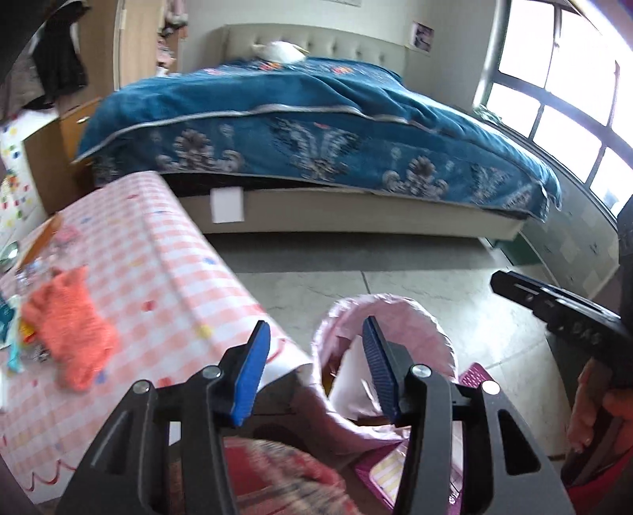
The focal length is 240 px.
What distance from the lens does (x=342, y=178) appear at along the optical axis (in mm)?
592

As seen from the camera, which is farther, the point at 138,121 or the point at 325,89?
the point at 325,89

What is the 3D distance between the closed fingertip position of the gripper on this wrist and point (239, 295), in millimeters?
140

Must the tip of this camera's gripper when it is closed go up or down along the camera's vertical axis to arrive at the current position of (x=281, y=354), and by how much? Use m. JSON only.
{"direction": "down", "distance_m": 0.041}

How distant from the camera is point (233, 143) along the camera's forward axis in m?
0.478

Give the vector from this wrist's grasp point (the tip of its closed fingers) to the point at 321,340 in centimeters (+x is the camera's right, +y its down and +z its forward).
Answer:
(1.1, 8.4, 25.9)

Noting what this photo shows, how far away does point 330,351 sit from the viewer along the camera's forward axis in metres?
0.456

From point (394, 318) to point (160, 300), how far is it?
0.405 meters

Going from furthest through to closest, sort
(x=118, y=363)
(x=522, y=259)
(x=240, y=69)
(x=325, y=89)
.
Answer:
(x=240, y=69), (x=522, y=259), (x=325, y=89), (x=118, y=363)

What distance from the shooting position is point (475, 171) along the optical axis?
604mm

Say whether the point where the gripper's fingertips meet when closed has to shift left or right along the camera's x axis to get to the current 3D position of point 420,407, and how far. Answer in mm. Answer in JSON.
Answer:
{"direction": "right", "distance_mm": 31}

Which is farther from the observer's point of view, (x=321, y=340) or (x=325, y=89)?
(x=325, y=89)

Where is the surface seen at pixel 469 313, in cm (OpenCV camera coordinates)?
(59.1, 17.5, 79.2)

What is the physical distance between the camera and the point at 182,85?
1.208 feet

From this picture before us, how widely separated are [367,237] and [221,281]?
32.36 inches

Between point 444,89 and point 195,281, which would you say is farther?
point 444,89

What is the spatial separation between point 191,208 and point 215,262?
16.28 inches

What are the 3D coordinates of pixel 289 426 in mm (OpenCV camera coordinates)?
(-60, 372, 482)

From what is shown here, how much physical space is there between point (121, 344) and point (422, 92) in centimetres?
295.6

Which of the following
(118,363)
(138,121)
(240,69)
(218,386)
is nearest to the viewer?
(218,386)

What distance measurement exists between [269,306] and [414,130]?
632 mm

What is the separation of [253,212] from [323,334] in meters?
0.421

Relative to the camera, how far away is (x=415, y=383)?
6.8 centimetres

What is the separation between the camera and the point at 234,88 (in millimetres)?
390

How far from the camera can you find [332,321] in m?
0.404

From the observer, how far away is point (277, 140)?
0.492m

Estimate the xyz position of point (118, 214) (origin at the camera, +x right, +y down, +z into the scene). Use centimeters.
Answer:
(-30.4, -8.2, 28.0)
